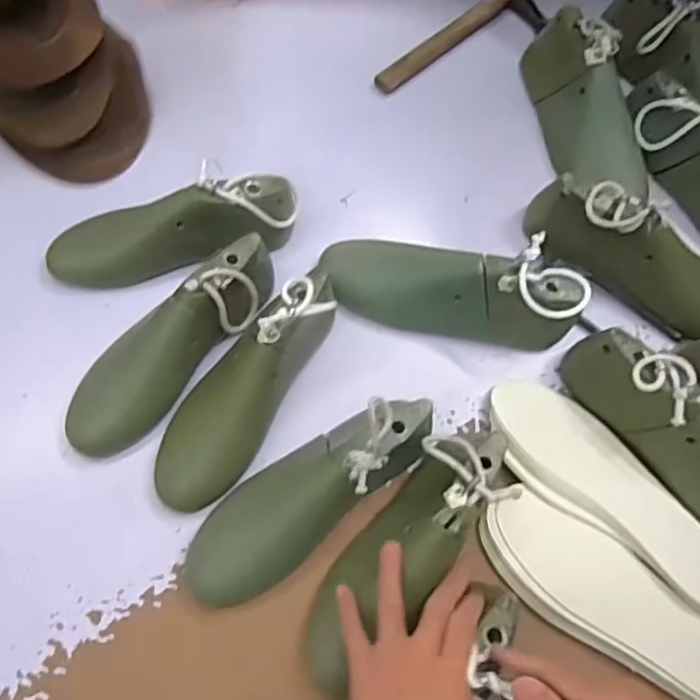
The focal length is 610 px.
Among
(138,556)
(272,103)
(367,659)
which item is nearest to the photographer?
(367,659)

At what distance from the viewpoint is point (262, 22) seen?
0.71 metres

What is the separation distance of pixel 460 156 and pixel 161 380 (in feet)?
1.34

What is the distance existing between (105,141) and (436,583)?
0.53 metres

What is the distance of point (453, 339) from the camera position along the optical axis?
0.60 metres

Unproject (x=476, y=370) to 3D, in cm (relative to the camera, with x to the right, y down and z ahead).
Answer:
(11.4, 1.9, 59.7)

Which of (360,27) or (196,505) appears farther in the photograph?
(360,27)

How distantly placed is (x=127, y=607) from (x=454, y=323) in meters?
0.38

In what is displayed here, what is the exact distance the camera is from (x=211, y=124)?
26.07 inches

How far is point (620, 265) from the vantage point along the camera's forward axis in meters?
0.62

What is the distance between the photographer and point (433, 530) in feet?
1.54

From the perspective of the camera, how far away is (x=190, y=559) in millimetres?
493

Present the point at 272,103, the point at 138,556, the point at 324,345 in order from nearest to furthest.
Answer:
1. the point at 138,556
2. the point at 324,345
3. the point at 272,103

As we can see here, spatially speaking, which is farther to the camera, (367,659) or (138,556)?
(138,556)

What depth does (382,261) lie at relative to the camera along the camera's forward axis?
1.909ft

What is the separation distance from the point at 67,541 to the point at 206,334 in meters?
0.21

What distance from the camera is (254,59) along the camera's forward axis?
2.280 ft

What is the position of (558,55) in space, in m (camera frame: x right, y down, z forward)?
(0.219, -0.318, 0.699)

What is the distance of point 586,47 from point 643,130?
0.348 ft

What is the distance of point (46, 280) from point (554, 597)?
53.8 centimetres

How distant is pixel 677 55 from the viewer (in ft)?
2.33

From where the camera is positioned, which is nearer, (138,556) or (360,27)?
(138,556)

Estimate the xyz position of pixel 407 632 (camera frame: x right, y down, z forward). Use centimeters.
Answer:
(3.7, 20.1, 44.1)
